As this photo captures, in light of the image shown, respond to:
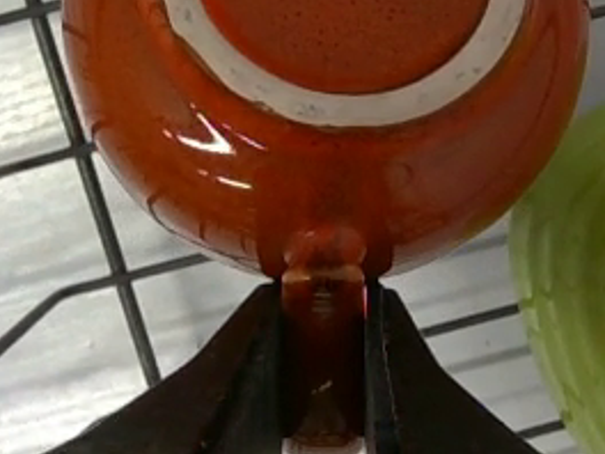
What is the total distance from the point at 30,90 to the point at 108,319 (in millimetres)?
58

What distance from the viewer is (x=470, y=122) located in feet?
0.427

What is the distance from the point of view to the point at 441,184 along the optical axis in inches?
5.28

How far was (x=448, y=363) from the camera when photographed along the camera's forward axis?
226 mm

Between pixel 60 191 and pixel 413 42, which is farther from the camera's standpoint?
pixel 60 191

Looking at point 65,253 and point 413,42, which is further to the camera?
point 65,253

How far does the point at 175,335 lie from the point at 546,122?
119mm

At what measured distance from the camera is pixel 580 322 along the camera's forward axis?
181 millimetres

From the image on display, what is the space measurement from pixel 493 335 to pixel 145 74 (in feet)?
0.415

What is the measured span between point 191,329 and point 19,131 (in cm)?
6.2

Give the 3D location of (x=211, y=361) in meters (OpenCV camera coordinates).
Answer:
(-0.011, 0.016, 0.109)

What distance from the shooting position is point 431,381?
0.329ft

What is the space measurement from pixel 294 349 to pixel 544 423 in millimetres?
118

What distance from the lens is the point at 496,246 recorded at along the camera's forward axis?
219mm

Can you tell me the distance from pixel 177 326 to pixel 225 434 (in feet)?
0.456

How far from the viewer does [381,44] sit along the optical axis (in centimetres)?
12.6

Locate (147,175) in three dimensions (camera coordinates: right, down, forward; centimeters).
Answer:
(-2.3, -0.8, 13.9)

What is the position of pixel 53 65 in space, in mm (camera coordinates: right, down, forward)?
(-58, -38, 211)

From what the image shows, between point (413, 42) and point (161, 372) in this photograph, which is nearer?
point (413, 42)

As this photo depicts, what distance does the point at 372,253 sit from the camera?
0.139 m

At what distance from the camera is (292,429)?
0.138 m
